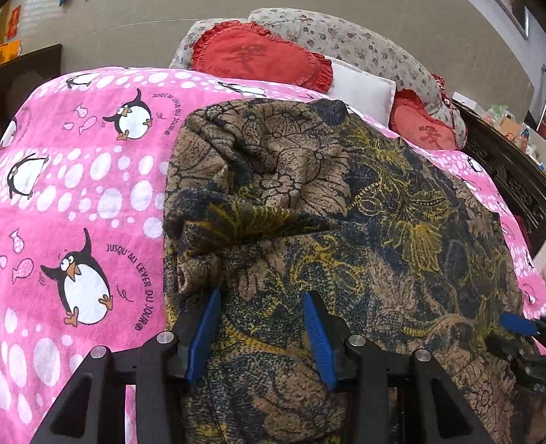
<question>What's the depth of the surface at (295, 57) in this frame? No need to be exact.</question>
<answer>From where the picture was taken, the surface at (295, 57) is about 54 cm away.</answer>
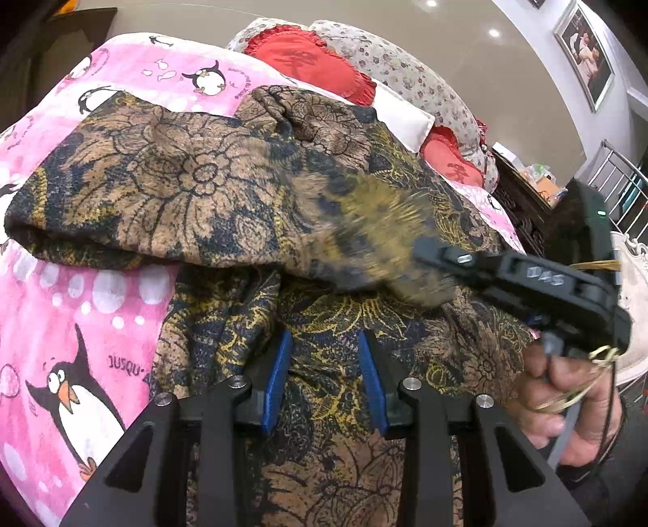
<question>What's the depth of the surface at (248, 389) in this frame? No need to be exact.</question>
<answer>From where the picture was taken, the surface at (248, 389) is about 7 cm away.</answer>
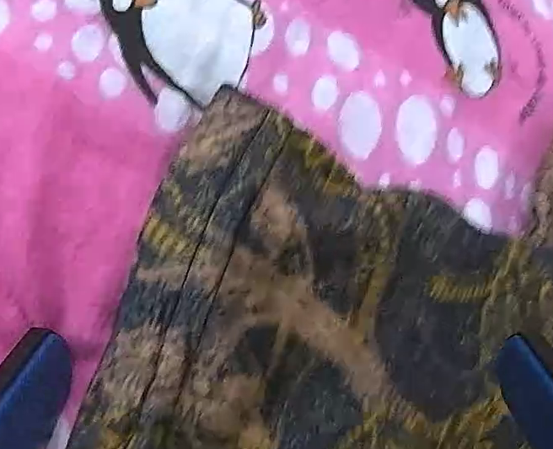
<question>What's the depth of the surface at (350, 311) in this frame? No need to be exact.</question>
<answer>From where the picture was taken, the surface at (350, 311) is about 12 cm away.</answer>
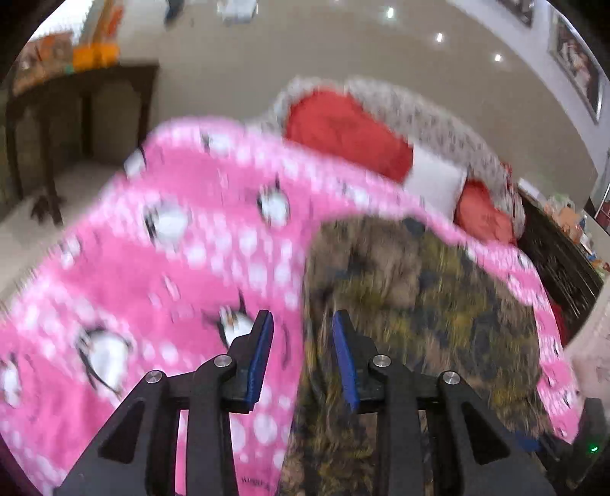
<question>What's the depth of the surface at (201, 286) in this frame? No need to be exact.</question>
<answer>From where the picture was taken, the surface at (201, 286) is about 18 cm away.</answer>
